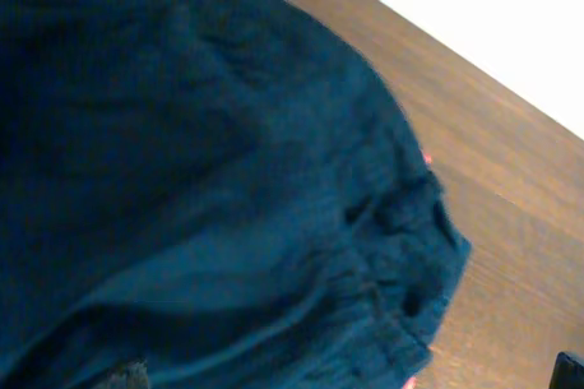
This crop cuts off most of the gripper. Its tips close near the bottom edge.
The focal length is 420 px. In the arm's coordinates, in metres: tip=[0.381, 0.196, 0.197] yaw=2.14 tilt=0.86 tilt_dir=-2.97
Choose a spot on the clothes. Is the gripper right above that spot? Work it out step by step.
Clothes: pixel (174, 230)
Where the gripper would land: (263, 371)
Error right in the image ~ -0.042 m
Error up in the image ~ 0.052 m
Image right, in the arm's axes = (cos(yaw), sin(yaw)) = (cos(2.14), sin(2.14)) = (-0.539, 0.842)
Image up, in the arm's axes = (-sin(yaw), cos(yaw)) = (-0.842, -0.539)
Move = error right * image right + error up * image up = -0.042 * (-0.539, 0.842) + 0.052 * (-0.842, -0.539) = (-0.021, -0.063) m
Goal = tip + move = (0.381, 0.196) + (-0.021, -0.063) = (0.360, 0.133) m
Length of the move = sqrt((-0.021)**2 + (-0.063)**2) = 0.066 m
Lined up (within 0.02 m)? 0.066 >= 0.02, so no
